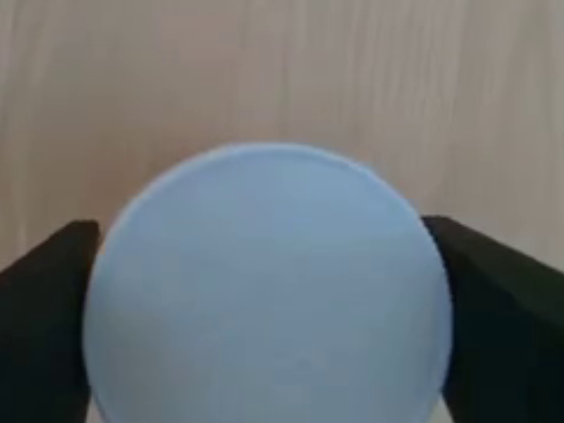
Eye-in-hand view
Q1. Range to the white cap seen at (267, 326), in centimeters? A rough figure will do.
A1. 9 cm.

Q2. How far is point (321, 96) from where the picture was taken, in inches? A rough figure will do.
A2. 6 in.

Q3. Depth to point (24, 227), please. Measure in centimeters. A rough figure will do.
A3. 15 cm.

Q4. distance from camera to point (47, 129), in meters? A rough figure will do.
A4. 0.15 m.

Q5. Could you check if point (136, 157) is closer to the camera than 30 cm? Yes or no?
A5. Yes.

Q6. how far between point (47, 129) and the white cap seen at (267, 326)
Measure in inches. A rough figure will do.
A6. 3 in.

